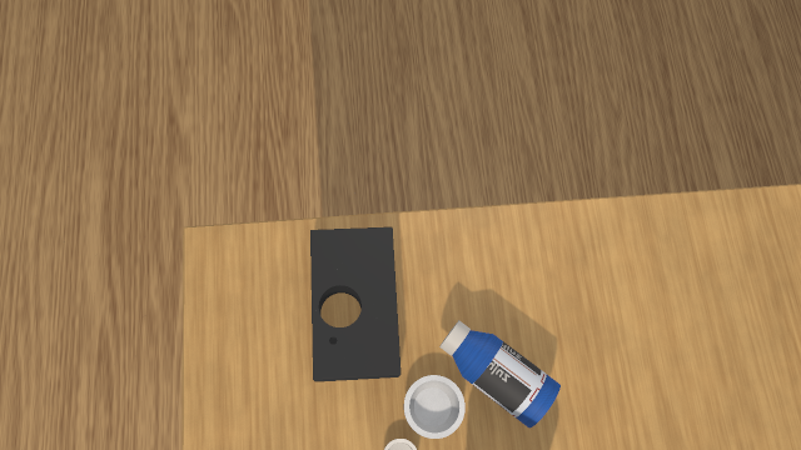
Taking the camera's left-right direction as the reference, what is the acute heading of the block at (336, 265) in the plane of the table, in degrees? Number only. 87
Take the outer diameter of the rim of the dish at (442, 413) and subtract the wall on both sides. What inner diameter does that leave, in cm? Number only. 4.5
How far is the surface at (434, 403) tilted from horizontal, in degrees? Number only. 0
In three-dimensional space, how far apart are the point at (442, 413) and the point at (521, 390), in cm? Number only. 7.9
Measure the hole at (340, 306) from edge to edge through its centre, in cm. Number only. 3.8
